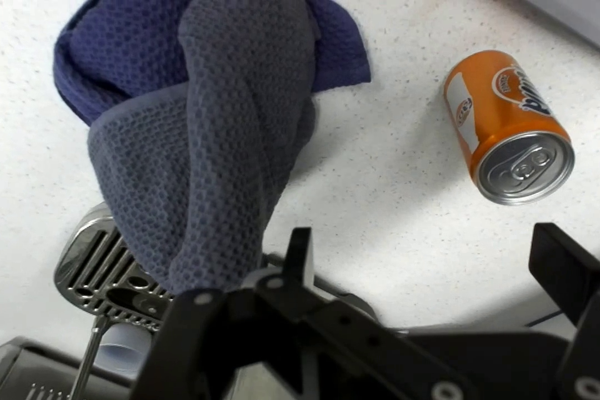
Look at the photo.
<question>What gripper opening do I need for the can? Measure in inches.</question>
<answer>around 2.1 inches</answer>
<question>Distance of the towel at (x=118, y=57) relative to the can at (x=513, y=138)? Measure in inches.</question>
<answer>around 8.5 inches</answer>
